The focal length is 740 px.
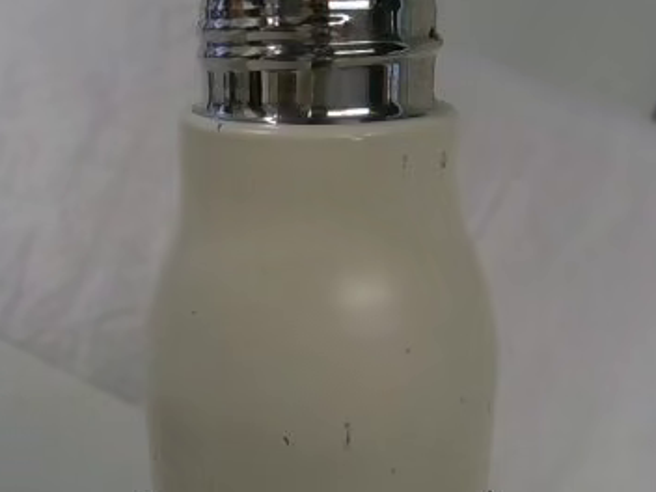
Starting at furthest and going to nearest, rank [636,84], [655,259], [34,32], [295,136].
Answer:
[636,84] → [34,32] → [655,259] → [295,136]

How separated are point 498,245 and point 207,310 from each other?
0.420 m

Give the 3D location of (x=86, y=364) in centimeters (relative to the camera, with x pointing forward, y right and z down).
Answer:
(62.1, -20.9, 10.3)

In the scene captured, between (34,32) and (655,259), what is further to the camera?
(34,32)

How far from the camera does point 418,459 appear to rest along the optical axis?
120 mm

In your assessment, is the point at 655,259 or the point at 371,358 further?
the point at 655,259

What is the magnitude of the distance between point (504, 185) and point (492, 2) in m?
0.260

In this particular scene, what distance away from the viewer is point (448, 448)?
123 millimetres

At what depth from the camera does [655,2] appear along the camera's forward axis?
65.9 centimetres

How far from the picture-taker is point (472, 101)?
0.512 meters

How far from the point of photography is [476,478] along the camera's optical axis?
0.441 feet

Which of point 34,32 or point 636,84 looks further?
point 636,84

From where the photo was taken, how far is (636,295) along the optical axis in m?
0.491

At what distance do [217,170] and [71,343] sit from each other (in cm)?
55.8

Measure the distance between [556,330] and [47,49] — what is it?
0.457m

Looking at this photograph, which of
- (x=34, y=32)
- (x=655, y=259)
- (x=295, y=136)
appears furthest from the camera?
(x=34, y=32)

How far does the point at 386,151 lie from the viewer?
4.38 inches

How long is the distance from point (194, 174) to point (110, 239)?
0.509 meters

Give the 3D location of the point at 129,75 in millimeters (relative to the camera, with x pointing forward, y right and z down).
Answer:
(583, -159, -136)

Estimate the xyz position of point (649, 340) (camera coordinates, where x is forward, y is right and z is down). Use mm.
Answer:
(491, 211, 63)

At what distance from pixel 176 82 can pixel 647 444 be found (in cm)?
42.9

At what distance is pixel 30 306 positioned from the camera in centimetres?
63.2

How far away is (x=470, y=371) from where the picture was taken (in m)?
0.124
